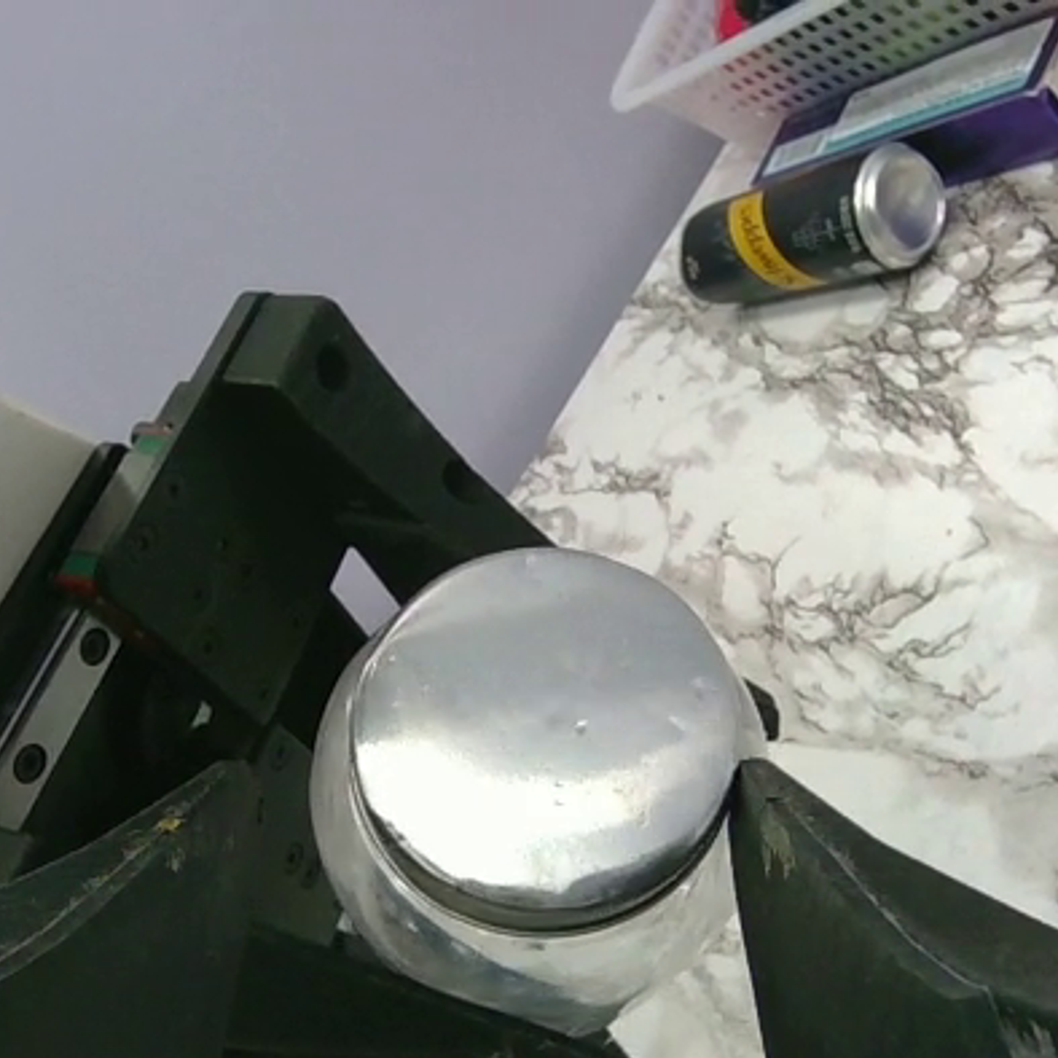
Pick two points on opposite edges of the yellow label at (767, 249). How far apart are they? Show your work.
Physical size ≈ 5.8 cm
Edges: (733, 200), (794, 289)
Size in pixels = √((794 − 733)² + (289 − 200)²) = 108 px
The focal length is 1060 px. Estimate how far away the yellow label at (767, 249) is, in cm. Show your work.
Distance = focal length × physical size ÷ size in pixels = 1060 × 5.8 ÷ 108 = 56.9 cm
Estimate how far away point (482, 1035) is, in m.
0.169
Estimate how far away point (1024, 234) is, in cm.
46.2
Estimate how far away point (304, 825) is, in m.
0.204
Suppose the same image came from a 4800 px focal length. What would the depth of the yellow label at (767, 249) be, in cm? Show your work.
Distance = focal length × physical size ÷ size in pixels = 4800 × 5.8 ÷ 108 = 257.8 cm
